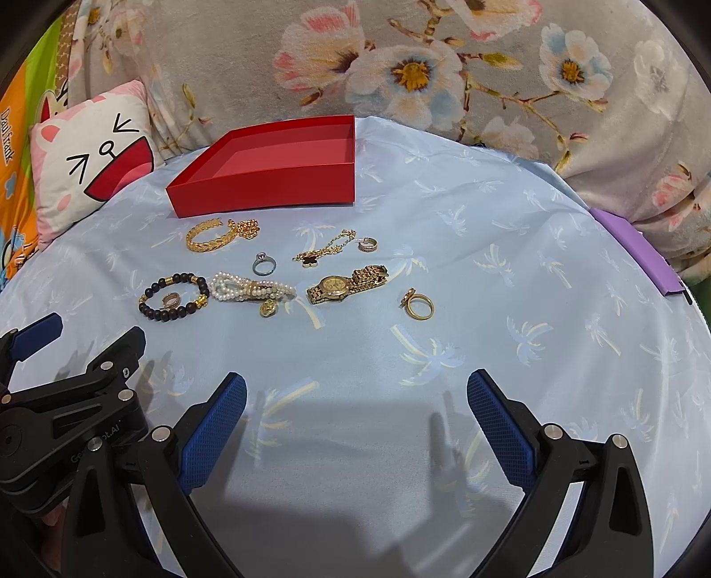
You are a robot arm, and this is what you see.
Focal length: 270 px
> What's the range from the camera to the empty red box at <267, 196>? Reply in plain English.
It's roughly 28.8 cm from the lens.
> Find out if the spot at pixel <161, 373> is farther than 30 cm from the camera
no
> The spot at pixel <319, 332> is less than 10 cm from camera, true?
no
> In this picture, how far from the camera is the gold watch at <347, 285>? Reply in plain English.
20.2 cm from the camera.
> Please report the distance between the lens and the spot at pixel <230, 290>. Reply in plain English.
I'd estimate 19.5 cm.
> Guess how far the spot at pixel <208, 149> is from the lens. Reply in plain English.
I'd say 35.3 cm.
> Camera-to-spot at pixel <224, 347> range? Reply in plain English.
Maybe 16.3 cm.
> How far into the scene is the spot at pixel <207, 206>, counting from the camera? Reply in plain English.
29.1 cm, roughly.
